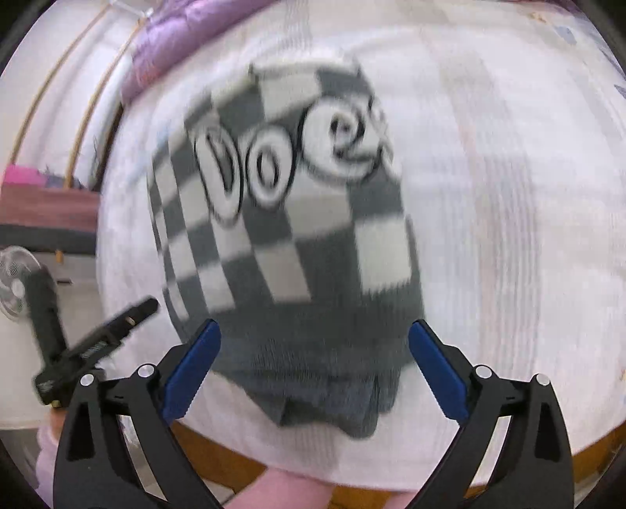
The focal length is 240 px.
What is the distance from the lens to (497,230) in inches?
6.39

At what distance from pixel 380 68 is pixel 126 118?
783 millimetres

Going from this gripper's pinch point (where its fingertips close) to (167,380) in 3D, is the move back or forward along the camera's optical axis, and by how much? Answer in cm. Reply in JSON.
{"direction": "back", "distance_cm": 6.4}

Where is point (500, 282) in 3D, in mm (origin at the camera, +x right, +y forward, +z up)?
(161, 160, -22)

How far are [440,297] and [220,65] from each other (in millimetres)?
515

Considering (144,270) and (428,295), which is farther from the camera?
(144,270)

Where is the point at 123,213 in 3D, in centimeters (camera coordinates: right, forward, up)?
(-45.5, 44.7, 10.3)

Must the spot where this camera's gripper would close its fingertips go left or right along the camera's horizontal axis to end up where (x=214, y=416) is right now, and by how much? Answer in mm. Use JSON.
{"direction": "left", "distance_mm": 166}

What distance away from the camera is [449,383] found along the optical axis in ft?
0.232

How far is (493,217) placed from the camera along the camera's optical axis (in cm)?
16.4

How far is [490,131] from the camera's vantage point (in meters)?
0.161

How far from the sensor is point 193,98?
357 mm

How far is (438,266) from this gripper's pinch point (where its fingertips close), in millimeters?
122

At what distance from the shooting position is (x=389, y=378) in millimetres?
186

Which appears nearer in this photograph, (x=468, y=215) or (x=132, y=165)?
(x=468, y=215)

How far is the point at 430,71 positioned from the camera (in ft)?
0.600

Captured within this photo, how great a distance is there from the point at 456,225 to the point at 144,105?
0.775m

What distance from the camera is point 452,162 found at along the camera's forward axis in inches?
7.00

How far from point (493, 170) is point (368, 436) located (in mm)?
294

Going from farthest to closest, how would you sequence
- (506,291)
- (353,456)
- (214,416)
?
(214,416)
(353,456)
(506,291)

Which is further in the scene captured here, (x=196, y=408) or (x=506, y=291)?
(x=196, y=408)

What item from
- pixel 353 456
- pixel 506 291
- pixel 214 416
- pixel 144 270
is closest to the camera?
pixel 506 291

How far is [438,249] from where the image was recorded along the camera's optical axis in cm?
18.4

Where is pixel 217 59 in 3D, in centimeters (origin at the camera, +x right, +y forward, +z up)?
(-19.1, 33.9, 39.9)

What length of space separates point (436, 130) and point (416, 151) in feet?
0.101

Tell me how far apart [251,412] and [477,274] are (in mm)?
322

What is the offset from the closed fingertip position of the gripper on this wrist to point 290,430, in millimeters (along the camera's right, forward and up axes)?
(-29, 118, -184)
